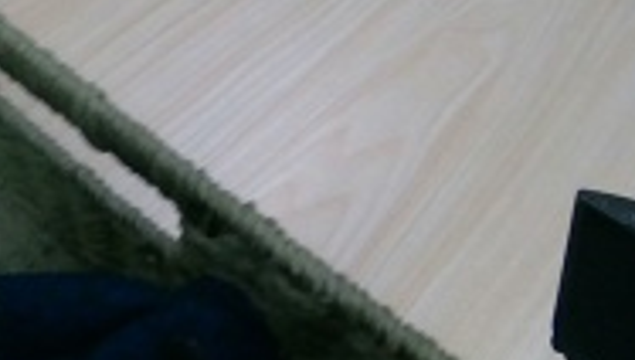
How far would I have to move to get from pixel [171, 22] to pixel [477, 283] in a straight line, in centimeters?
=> I get 18.5 centimeters.
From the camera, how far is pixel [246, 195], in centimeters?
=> Estimated at 30.9 centimeters.
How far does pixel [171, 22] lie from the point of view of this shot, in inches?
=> The depth is 13.9 inches.
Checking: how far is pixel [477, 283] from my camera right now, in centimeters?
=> Looks like 30.6 centimeters.
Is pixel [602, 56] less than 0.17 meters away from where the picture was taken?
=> Nope.
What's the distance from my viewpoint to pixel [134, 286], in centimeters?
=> I'd estimate 18.4 centimeters.
